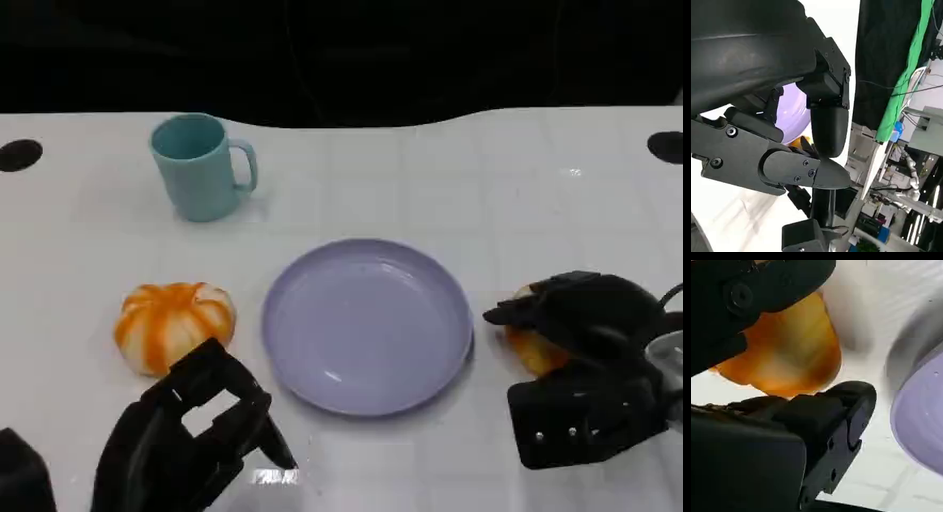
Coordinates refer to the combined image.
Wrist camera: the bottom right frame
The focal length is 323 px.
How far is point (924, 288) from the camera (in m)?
0.15
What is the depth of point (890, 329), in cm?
17.1
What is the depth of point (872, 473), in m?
0.33
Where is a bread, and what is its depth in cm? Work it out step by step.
Position in the image: (789, 360)
Endpoints: (729, 380), (835, 333)
Apparent span = sqrt((835 - 729)**2 + (380 - 333)**2) = 116 px
Real span ~ 5.9 cm
Distance = focal length * real span / apparent span = 323 * 5.9 / 116 = 16.4 cm
